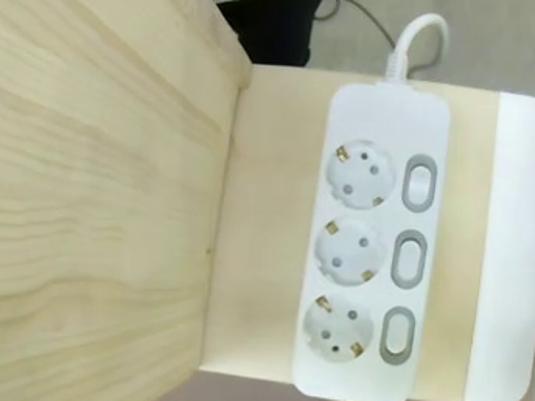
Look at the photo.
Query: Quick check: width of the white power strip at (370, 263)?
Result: around 6.8 cm
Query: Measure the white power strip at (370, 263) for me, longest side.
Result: around 17.8 cm
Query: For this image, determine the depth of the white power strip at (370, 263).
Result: around 30.4 cm
